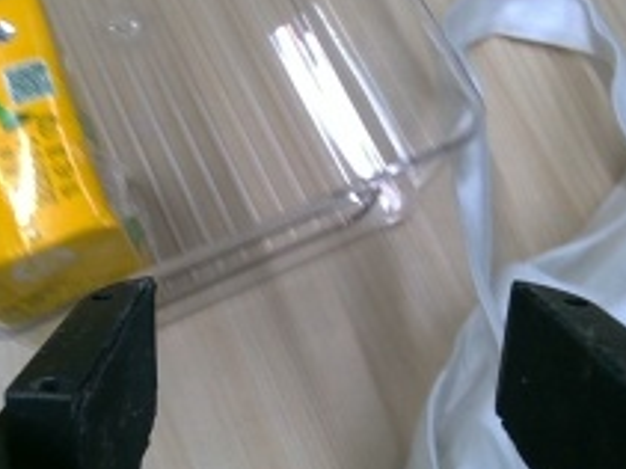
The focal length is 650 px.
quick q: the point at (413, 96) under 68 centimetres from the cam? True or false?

true

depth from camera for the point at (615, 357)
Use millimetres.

77 millimetres

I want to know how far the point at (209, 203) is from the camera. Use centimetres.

25.6 centimetres

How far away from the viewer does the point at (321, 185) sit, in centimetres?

26.5 centimetres

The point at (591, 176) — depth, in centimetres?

28.2 centimetres

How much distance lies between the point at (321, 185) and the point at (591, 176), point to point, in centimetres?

11.5 centimetres

